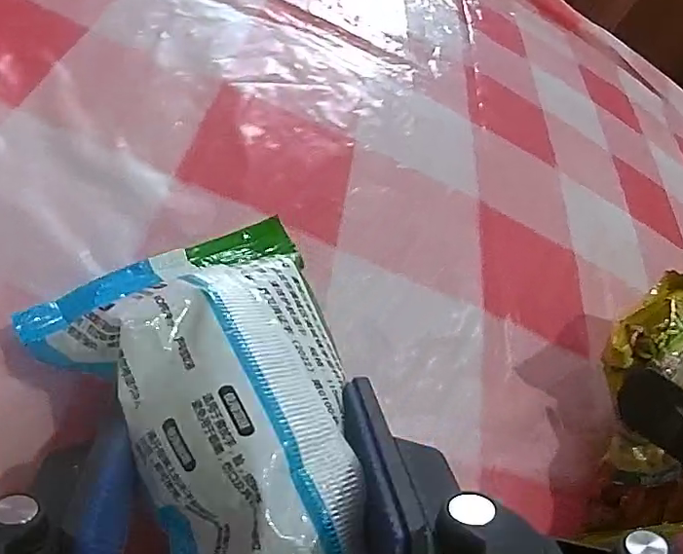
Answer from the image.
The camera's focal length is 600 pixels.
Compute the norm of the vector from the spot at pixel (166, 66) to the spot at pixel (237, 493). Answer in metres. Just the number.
0.16

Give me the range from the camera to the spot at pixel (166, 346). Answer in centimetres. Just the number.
10

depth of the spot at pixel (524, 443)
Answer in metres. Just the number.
0.18

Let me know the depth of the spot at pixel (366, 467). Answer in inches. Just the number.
4

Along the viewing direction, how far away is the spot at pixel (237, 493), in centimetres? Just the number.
9

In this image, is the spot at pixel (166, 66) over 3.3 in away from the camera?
yes

